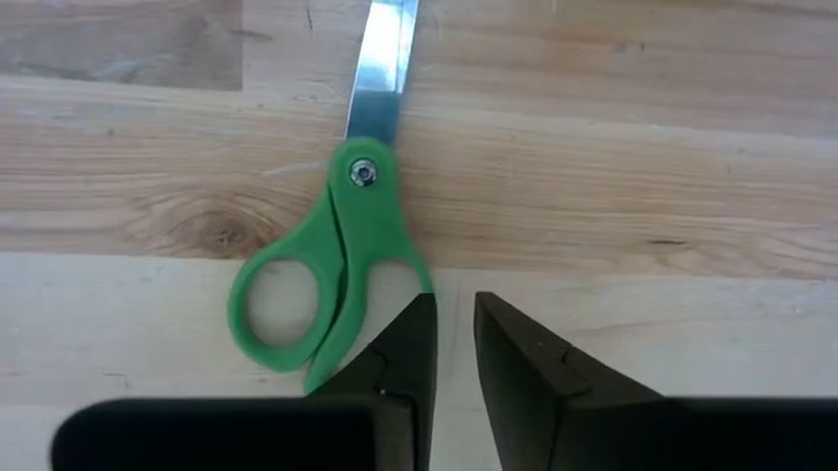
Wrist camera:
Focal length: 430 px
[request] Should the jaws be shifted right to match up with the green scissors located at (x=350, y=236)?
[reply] No
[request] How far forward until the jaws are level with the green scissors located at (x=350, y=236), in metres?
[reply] 0.012
